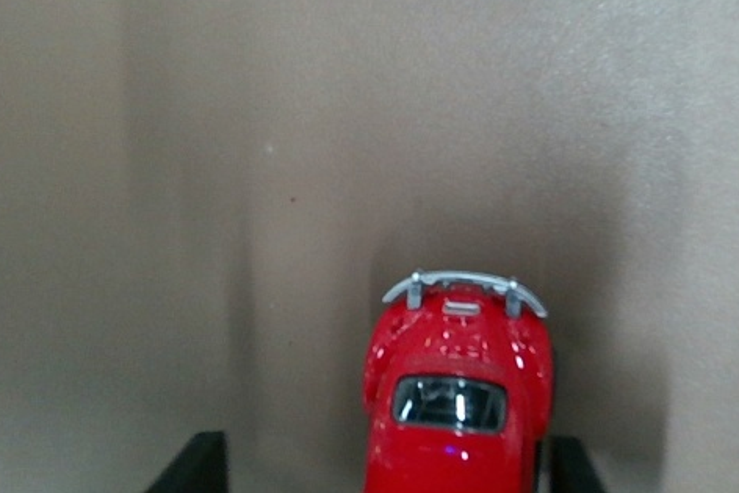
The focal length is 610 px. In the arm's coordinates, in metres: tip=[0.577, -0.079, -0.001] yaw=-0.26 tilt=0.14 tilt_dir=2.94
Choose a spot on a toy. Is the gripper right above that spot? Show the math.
Toy: pixel (454, 484)
Where the gripper would land: (394, 456)
Error right in the image ≈ 0.021 m
Error up in the image ≈ 0.017 m (measured parallel to the ground, though from here the point appears below the landing spot)
Image right, in the arm's axes = (cos(yaw), sin(yaw)) = (cos(-0.26), sin(-0.26)) = (0.966, -0.257)
Image up, in the arm's axes = (-sin(yaw), cos(yaw)) = (0.257, 0.966)
Move = error right * image right + error up * image up = 0.021 * (0.966, -0.257) + 0.017 * (0.257, 0.966) = (0.025, 0.011) m
New position = tip + move = (0.577, -0.079) + (0.025, 0.011) = (0.602, -0.068) m
Length of the move = sqrt(0.025^2 + 0.011^2) = 0.027 m
Lined up (within 0.02 m)? 0.027 >= 0.02, so no
